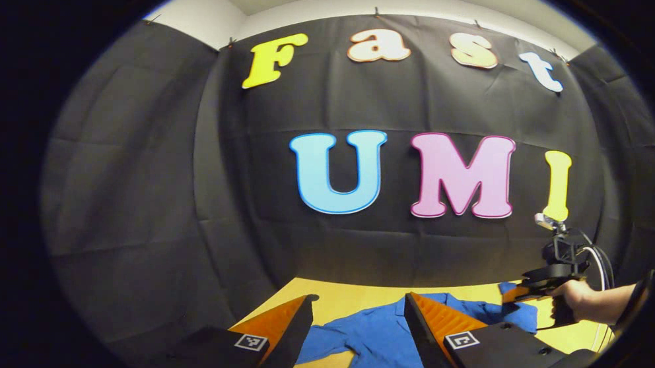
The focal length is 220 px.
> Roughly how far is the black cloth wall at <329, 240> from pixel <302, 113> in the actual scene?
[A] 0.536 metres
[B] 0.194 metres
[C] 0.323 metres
[A] 0.536 metres
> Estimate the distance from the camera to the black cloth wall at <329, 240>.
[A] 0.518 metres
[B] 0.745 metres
[B] 0.745 metres
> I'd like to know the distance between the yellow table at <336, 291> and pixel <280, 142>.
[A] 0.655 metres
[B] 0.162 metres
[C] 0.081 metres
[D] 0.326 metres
[A] 0.655 metres
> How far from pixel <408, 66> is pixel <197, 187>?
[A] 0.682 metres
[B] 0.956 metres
[B] 0.956 metres
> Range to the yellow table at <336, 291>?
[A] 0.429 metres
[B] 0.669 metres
[B] 0.669 metres
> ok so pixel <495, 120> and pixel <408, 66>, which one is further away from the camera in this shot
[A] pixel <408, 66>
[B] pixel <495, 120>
[A] pixel <408, 66>
